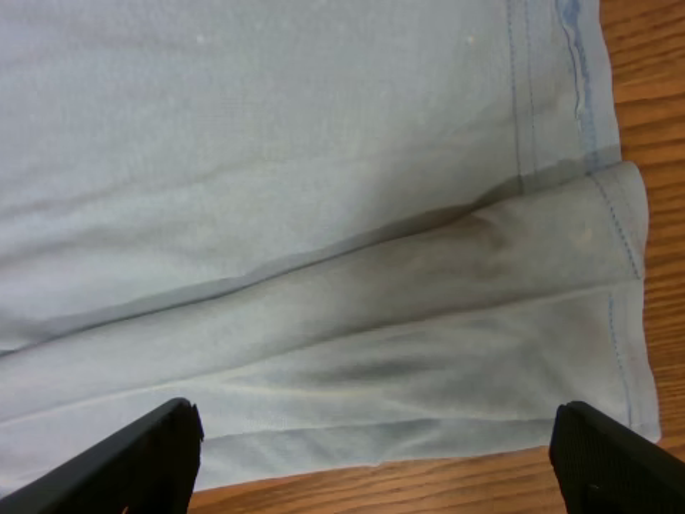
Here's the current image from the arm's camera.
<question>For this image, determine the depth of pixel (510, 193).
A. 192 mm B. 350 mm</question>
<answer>A</answer>
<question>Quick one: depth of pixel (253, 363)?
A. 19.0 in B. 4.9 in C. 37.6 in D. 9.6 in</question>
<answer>D</answer>
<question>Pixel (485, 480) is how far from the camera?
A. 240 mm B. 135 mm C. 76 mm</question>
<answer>A</answer>
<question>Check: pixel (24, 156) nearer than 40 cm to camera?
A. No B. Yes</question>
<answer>B</answer>
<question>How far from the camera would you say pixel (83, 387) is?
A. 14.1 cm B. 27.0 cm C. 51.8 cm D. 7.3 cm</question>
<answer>B</answer>
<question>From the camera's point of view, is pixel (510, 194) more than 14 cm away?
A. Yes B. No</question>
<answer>A</answer>
